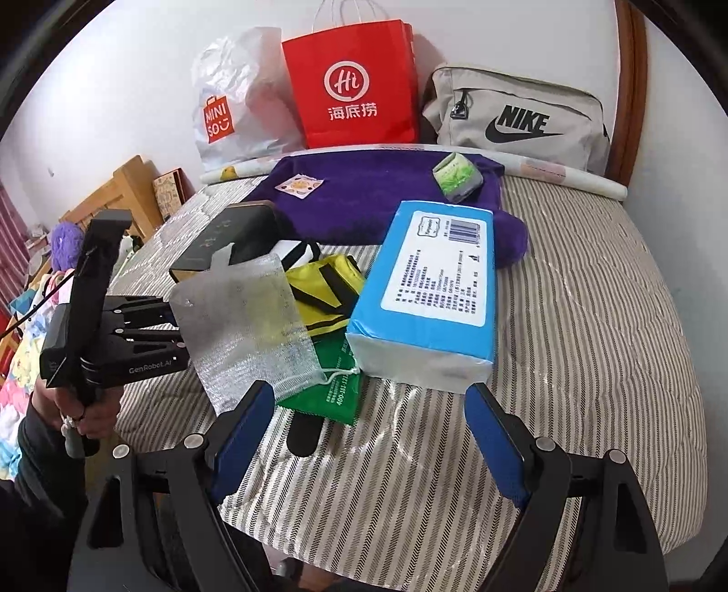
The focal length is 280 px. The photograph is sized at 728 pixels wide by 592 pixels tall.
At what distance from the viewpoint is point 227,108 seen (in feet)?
1.30

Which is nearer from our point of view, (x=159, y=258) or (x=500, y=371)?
(x=500, y=371)

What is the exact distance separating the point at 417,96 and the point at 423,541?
0.62 m

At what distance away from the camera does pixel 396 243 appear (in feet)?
0.69

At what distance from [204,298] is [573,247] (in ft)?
1.25

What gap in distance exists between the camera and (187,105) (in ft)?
1.71

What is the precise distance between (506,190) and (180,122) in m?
0.91

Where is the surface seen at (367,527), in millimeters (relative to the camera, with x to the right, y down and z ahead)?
(-2, 139, 140)

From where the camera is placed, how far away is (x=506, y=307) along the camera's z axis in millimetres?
233

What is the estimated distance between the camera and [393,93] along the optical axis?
391mm

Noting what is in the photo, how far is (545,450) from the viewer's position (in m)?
0.07

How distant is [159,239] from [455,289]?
55.1cm

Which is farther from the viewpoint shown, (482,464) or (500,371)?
(500,371)

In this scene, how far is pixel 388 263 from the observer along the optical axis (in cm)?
19.7

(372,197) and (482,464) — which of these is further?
(372,197)

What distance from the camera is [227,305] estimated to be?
0.559 ft

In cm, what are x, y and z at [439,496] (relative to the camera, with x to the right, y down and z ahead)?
(4.5, 12.1, 14.8)
